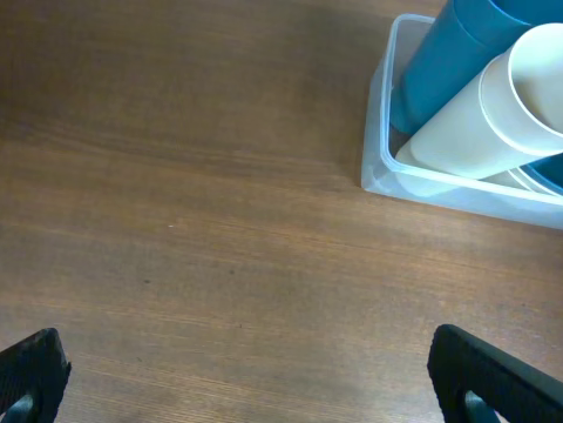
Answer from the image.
Prompt: how far in front of the tool tip is the blue cup @ column 479, row 27, along the approach
Give it in centimeters. A rough figure will do.
Response: 26 cm

Prompt: How far laterally do the gripper fingers have to travel to be aligned with the container @ column 479, row 197 in centimeters? A rough figure will do.
Response: right 24 cm

Prompt: Based on the hand-eye camera, up or down to aim at the blue cup @ column 479, row 27?
Response: up

Prompt: Exercise: find the lateral displacement from the fingertips to the blue cup @ column 479, row 27. Give it in centimeters. A rough figure will do.
Response: right 18 cm

